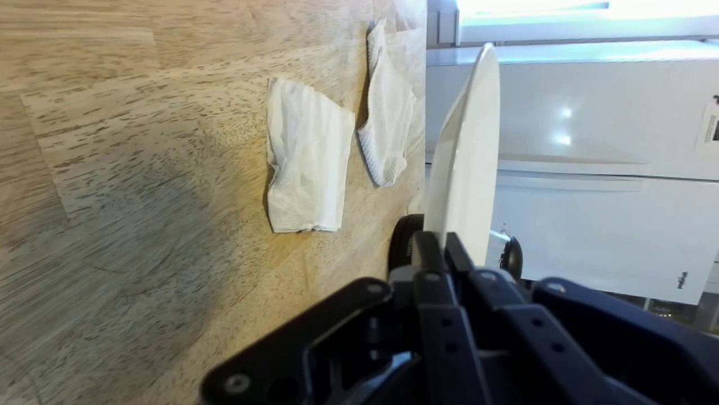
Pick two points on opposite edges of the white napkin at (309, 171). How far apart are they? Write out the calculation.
Physical span ≈ 14.2 cm
Edge pixels: (309, 229), (311, 88)
Apparent span = √((311 - 309)² + (229 - 88)²) = 141 px
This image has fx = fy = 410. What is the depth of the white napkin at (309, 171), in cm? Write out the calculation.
Distance from the camera = focal length · physical span / apparent span = 410 · 14.2 / 141 = 41.3 cm
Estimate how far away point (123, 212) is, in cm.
24.4
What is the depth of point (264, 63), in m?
0.351
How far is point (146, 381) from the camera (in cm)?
27.3
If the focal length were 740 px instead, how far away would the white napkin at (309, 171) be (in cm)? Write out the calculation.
Distance from the camera = focal length · physical span / apparent span = 740 · 14.2 / 141 = 74.5 cm
